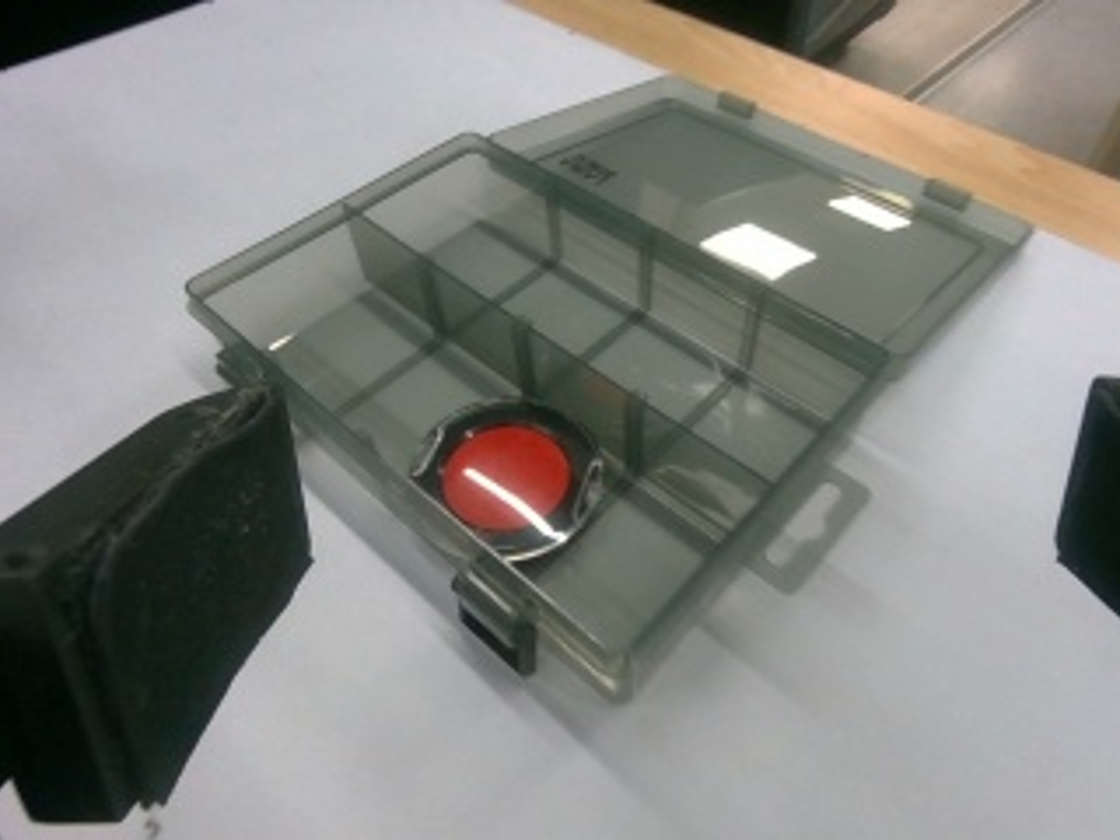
* **the red disc near (505, 474) span across (cm):** 4.0
